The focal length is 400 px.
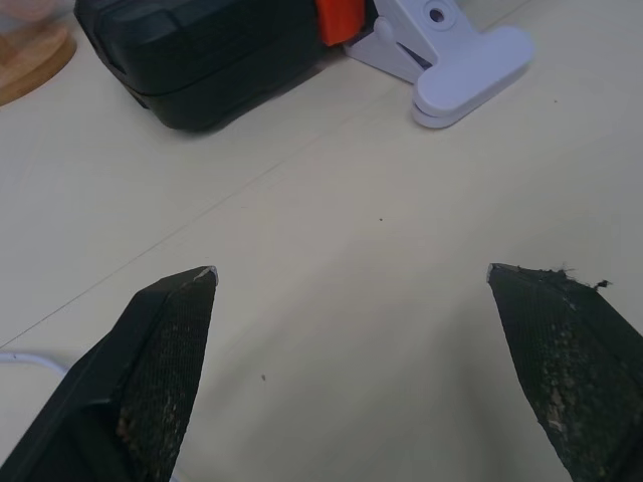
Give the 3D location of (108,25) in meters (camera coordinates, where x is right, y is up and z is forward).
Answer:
(-0.110, 0.112, 0.201)

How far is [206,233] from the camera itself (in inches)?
7.88

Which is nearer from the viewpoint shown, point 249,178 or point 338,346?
point 338,346

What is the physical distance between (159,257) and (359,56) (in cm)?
17.8

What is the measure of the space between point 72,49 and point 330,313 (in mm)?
389

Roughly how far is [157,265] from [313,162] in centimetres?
9.7

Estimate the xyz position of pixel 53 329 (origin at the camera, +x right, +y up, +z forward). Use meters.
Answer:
(-0.125, -0.041, 0.183)

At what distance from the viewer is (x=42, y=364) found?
171 millimetres

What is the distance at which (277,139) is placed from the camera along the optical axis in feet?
0.764

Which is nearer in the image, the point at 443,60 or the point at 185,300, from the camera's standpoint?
the point at 185,300

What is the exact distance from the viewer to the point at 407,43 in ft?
0.724

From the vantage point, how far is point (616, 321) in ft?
0.217

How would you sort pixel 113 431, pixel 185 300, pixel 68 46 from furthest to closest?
1. pixel 68 46
2. pixel 185 300
3. pixel 113 431

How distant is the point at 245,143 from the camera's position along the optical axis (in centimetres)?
23.7

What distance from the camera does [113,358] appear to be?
6.1cm

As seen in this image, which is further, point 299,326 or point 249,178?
point 249,178

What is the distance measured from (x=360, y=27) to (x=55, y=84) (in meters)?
0.281

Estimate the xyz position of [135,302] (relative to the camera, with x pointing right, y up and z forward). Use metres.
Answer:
(-0.034, -0.011, 0.073)

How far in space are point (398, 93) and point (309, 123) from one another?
5.5cm

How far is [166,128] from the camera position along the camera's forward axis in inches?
10.25

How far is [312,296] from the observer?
161mm

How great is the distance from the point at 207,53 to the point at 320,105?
0.233ft

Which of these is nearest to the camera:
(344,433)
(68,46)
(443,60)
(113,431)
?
(113,431)
